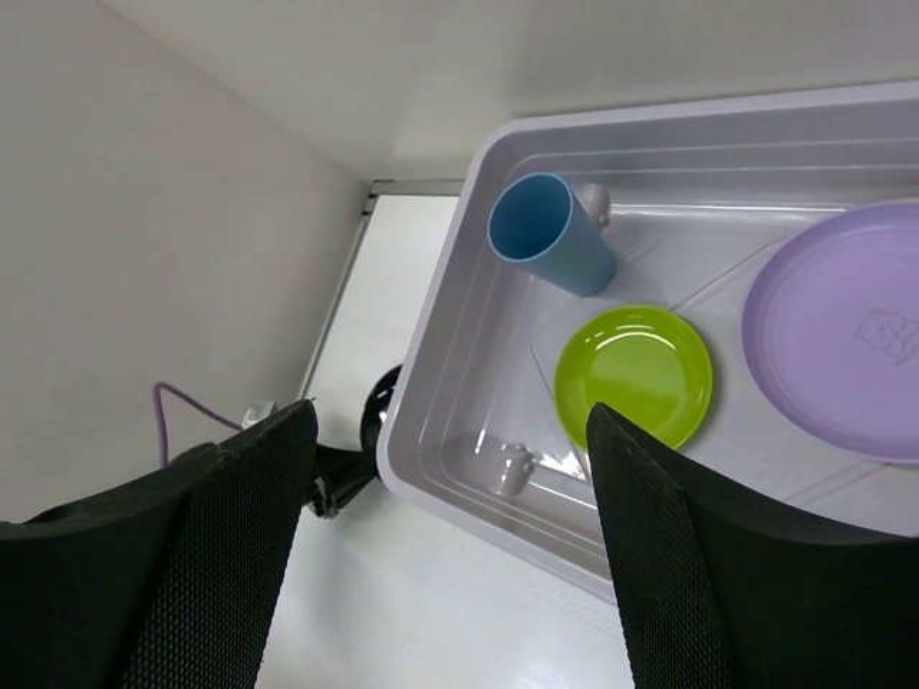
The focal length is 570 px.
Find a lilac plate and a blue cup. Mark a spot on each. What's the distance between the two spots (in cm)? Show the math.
Lilac plate: at (830, 309), depth: about 44.2 cm
Blue cup: at (566, 244), depth: about 48.5 cm
Difference in the image plane: about 21.1 cm
Depth difference = 48.5 - 44.2 = 4.3 cm
Distance = sqrt(difference in the image plane^2 + depth difference^2) = sqrt(21.1^2 + 4.3^2) = 21.5 cm
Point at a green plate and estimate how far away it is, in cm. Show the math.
Location: (639, 359)
Edge pixels: (556, 376), (712, 376)
Apparent size = 712 - 556 = 156 px
True size: about 14.7 cm
Depth = focal length * true size / apparent size = 570 * 14.7 / 156 = 53.7 cm
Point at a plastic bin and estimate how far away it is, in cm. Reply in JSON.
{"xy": [710, 180], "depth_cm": 52.1}
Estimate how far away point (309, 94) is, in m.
0.670
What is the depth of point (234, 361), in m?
0.794
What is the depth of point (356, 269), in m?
0.834
